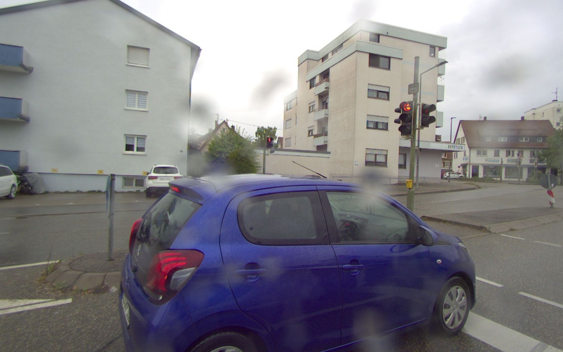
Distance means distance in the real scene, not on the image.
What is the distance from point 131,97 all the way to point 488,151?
71.6 meters

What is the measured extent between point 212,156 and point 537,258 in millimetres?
15452

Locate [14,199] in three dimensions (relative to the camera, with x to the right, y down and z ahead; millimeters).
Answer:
(-10556, 880, 12467)

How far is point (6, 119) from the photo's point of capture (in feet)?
56.5

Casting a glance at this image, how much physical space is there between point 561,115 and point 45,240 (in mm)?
78626

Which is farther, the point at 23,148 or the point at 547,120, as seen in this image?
the point at 547,120

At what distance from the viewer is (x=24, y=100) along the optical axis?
683 inches

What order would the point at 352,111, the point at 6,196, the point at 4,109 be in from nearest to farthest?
the point at 6,196 < the point at 4,109 < the point at 352,111

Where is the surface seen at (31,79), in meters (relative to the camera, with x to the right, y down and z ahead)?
(-13.99, -5.20, 17.57)

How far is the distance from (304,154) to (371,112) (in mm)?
12596

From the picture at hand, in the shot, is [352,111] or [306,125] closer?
[352,111]

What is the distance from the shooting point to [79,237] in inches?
728

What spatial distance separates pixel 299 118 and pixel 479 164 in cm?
4843

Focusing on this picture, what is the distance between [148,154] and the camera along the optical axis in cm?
1983

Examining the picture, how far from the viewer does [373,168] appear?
99.3 ft

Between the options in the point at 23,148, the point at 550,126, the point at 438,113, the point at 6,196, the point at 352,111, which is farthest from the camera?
the point at 550,126

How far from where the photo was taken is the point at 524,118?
7079 cm

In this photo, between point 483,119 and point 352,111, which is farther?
point 483,119

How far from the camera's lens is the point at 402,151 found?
3368 cm

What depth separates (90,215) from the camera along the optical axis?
1877 centimetres

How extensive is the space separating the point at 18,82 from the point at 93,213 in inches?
315

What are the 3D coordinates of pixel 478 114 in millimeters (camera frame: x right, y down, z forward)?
(44451, -13472, 73207)

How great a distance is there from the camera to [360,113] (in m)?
29.6
